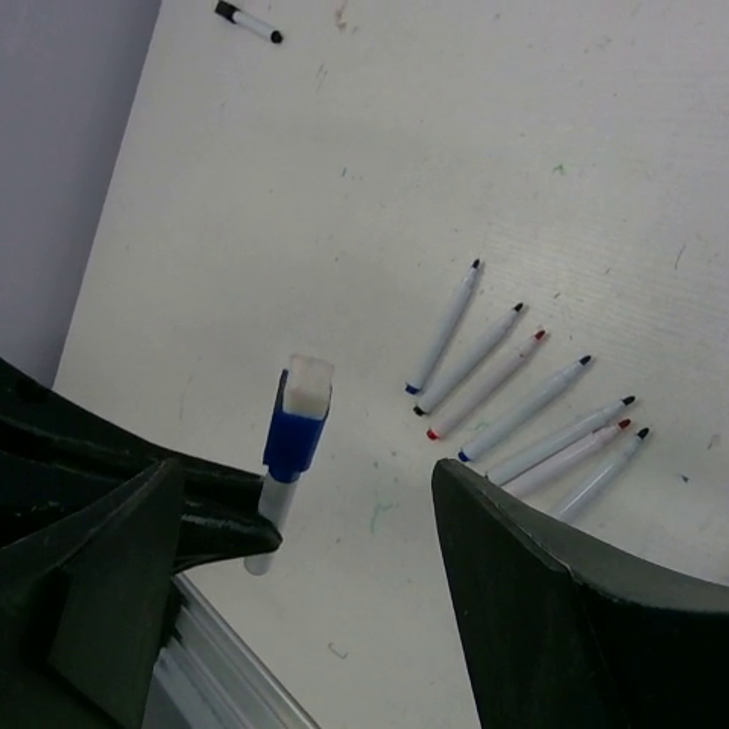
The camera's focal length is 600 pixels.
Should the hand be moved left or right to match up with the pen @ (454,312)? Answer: That's right.
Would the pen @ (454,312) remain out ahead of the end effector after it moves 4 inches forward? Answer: yes
